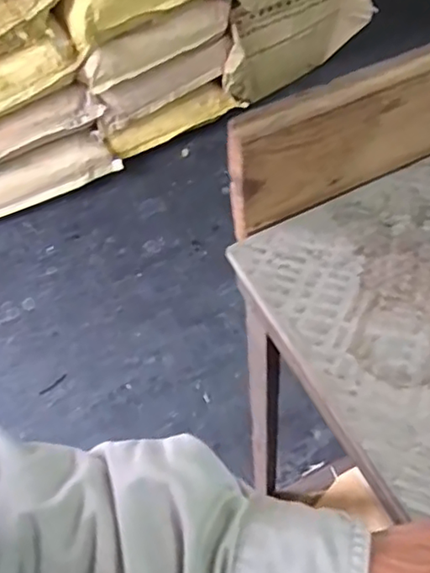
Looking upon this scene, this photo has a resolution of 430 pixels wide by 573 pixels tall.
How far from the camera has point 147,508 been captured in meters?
0.28

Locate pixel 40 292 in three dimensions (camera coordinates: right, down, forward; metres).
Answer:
(-0.387, 0.011, 1.317)

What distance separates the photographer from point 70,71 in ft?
4.03

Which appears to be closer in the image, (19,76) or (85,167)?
(19,76)

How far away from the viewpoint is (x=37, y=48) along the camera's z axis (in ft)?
3.82

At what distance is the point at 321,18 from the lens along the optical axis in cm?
148.4

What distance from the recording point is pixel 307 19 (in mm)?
1468

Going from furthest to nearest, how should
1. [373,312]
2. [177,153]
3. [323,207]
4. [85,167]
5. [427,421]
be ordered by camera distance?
[177,153]
[85,167]
[323,207]
[373,312]
[427,421]

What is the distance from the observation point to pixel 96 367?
1205mm

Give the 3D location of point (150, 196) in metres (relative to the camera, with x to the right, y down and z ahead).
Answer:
(-0.162, -0.229, 1.462)

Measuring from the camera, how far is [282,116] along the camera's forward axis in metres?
0.35

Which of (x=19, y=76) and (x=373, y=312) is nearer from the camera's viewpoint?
(x=373, y=312)

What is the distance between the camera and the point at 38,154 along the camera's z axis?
4.372 ft

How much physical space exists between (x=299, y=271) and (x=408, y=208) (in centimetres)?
10.0

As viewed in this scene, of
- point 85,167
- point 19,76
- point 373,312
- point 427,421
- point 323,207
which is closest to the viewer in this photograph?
point 427,421

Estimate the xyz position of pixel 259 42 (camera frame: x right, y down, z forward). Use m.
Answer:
(0.118, -0.639, 1.470)

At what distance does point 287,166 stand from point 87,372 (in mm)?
906

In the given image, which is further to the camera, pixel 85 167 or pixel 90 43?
pixel 85 167

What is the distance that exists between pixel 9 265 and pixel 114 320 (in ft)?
0.97

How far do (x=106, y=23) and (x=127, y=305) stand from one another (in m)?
0.61

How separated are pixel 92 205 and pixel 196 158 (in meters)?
0.30

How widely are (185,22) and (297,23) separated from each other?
34.5 cm

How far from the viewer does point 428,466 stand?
1.070ft
